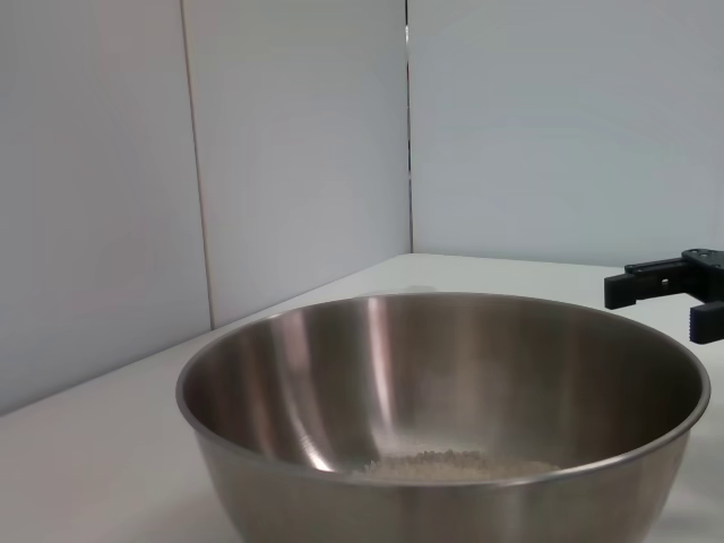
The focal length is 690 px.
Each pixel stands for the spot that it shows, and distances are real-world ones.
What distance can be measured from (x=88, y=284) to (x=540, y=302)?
1.157ft

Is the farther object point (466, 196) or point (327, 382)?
point (466, 196)

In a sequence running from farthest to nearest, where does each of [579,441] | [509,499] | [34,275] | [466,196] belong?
[466,196] > [34,275] > [579,441] > [509,499]

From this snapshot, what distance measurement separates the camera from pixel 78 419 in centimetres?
48.0

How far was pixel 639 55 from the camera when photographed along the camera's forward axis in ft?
2.528

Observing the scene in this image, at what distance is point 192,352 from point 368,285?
0.263 metres

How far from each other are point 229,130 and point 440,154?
0.366 meters

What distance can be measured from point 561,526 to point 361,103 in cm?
69.5

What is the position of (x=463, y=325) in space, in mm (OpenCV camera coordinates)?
(63, 29, 399)

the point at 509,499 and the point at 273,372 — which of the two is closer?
the point at 509,499

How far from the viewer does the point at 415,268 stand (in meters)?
0.886

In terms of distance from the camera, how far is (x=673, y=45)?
2.458 ft

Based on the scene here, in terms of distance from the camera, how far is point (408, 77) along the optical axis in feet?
3.077

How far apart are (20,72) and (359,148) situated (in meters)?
0.439

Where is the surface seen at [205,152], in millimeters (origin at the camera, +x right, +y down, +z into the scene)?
(-137, -112, 635)

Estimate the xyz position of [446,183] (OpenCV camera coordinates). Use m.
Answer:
(0.125, -0.124, 0.941)

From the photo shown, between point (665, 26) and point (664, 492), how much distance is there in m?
0.651

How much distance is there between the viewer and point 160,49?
0.579m

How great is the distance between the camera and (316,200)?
78.6cm

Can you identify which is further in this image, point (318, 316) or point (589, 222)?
point (589, 222)

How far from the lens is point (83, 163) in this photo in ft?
1.737

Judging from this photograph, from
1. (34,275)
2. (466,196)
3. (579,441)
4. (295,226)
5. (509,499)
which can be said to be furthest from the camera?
(466,196)

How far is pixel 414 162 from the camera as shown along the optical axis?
0.962 meters
